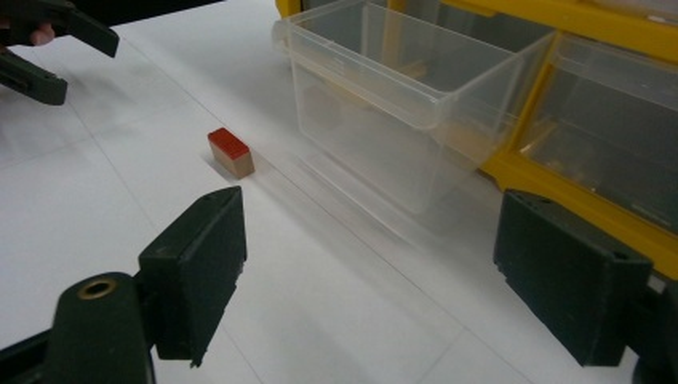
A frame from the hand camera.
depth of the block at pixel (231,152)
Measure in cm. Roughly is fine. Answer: 24 cm
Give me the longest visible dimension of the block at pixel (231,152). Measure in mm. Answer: 42 mm
